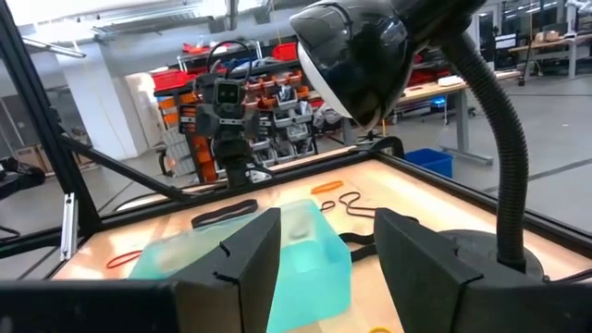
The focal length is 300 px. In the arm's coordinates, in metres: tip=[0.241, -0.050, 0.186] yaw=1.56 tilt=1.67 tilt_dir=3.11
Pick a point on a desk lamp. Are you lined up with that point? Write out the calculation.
Desk lamp: at (369, 55)
Where the gripper would land if lowered straight down: below the image
Error right in the image ~ 0.063 m
Error up in the image ~ 0.162 m
Image right, in the arm's axes = (cos(yaw), sin(yaw)) = (cos(1.56), sin(1.56)) = (0.011, 1.000)
Image up, in the arm's axes = (-sin(yaw), cos(yaw)) = (-1.000, 0.011)
Move = error right * image right + error up * image up = 0.063 * (0.011, 1.000) + 0.162 * (-1.000, 0.011) = (-0.161, 0.065) m
Target = tip + move = (0.241, -0.050) + (-0.161, 0.065) = (0.080, 0.015) m
Distance to move = sqrt((-0.161)**2 + 0.065**2) = 0.174 m
Lined up (within 0.02 m)? 0.174 >= 0.02, so no
